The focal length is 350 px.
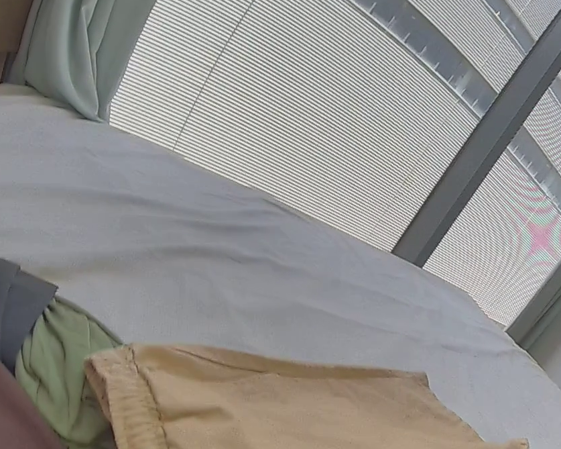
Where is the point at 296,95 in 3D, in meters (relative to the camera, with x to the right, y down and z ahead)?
(0.040, -0.437, 1.208)

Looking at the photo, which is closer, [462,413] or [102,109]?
[462,413]

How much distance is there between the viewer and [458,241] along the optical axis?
4.861ft

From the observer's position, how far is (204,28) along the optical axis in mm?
1056

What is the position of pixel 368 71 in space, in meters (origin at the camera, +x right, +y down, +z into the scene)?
(0.287, -0.561, 1.230)

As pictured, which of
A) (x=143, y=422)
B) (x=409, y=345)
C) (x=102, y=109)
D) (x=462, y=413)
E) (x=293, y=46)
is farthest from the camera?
(x=293, y=46)

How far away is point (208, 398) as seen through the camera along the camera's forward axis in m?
0.216

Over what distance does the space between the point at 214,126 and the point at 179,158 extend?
18.6cm

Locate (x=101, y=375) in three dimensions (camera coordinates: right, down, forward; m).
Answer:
(-0.116, 0.085, 0.201)

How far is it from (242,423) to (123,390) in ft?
0.255

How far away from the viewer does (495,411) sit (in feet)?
1.599

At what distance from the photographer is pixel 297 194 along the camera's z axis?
1.352 meters

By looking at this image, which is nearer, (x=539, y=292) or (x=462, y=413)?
(x=462, y=413)

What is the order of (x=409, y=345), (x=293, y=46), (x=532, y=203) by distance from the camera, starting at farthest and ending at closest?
(x=532, y=203) > (x=293, y=46) > (x=409, y=345)

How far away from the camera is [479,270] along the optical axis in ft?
5.182

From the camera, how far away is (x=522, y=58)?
1307mm

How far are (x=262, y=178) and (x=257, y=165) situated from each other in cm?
5.0

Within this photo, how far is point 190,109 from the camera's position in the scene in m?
1.143

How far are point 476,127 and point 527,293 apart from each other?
1.089 m

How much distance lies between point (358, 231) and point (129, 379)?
1349mm

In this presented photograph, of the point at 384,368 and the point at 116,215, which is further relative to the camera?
the point at 116,215

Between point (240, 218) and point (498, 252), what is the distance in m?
1.410

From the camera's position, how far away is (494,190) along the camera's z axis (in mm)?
1417
